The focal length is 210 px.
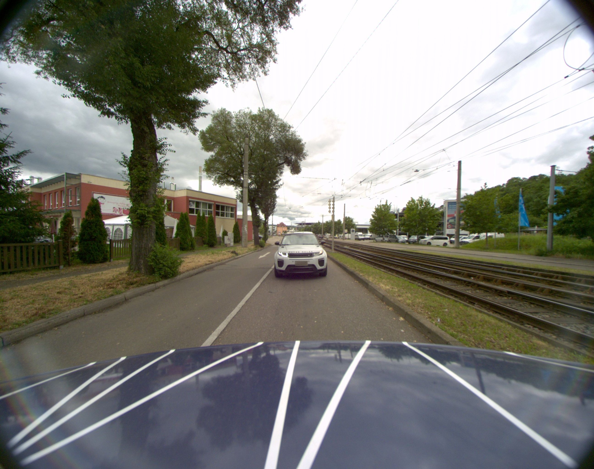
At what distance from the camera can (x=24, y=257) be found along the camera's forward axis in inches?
299

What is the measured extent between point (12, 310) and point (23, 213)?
6458mm

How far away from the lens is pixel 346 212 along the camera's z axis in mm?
63515

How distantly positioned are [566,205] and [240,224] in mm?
35587

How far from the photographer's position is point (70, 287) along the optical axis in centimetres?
559

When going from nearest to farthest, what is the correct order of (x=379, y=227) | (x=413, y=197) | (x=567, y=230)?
(x=567, y=230)
(x=413, y=197)
(x=379, y=227)

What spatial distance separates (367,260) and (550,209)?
16.9 meters

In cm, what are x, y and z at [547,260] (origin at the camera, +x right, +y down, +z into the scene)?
(1990, 188, 1665)

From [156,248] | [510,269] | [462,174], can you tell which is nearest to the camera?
[156,248]

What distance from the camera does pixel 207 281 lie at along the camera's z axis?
309 inches

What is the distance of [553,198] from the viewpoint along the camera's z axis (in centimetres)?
1770

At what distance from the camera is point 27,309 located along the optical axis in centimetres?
418

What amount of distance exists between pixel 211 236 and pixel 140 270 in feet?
50.6

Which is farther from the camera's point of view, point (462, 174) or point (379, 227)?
point (379, 227)

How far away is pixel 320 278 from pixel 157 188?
20.5ft

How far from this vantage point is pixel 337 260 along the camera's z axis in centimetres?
1255

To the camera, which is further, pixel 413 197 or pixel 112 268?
pixel 413 197

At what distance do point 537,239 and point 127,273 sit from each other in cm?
3696

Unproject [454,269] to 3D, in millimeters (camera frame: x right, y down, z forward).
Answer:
(8246, 1728, 10982)

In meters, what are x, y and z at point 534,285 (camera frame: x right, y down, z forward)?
(8.72, 1.79, 7.71)

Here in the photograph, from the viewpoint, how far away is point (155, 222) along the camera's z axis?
671 cm

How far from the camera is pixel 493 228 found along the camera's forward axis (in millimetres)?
22854

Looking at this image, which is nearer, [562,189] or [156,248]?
[156,248]
